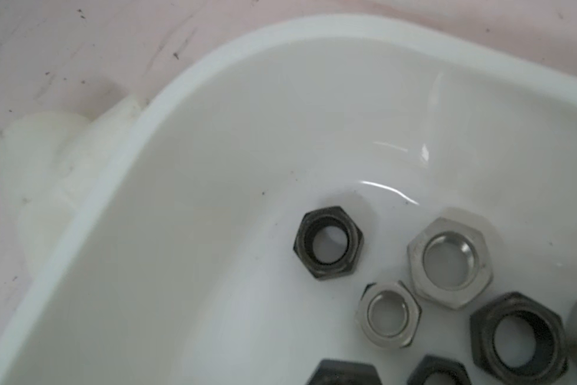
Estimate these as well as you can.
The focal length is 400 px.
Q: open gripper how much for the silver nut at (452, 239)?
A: 2.5 cm.
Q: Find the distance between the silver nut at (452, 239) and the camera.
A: 12.8 cm.
